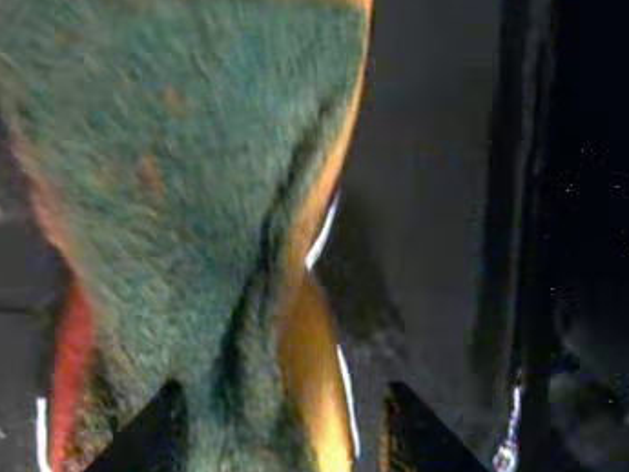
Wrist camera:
> Give me the depth of point x=340, y=297.
120 millimeters
> Give me the depth of point x=144, y=179.
102 millimeters
> Give me the depth of point x=166, y=243.
105 millimeters
> Give me the depth of point x=183, y=126.
100 millimeters
> Give me the depth of point x=354, y=232.
116 millimeters
> Give me the depth of point x=15, y=93.
101 millimeters
